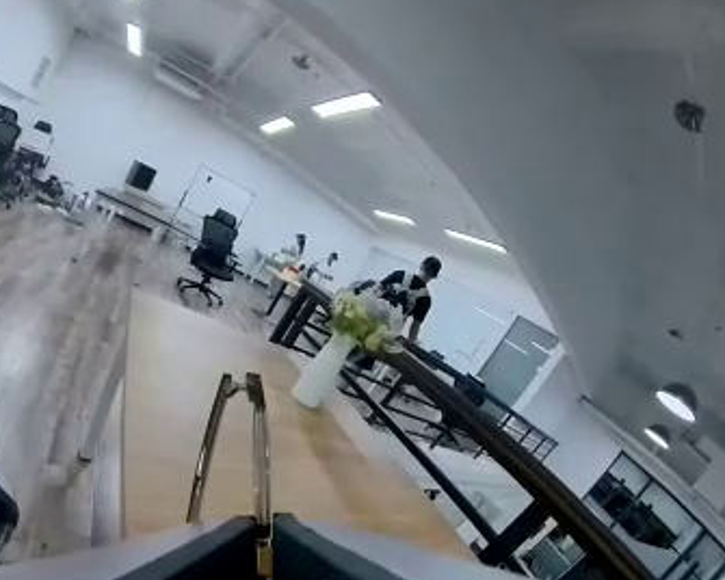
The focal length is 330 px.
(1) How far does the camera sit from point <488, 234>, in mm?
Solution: approx. 5754 mm
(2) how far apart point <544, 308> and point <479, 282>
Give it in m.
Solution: approx. 2.156 m
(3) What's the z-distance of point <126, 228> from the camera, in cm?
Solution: approx. 499.6 cm
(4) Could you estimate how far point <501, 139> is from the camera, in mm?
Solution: approx. 2286 mm
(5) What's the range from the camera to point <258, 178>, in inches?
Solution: approx. 232.1 in
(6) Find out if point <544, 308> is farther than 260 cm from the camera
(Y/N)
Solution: Y
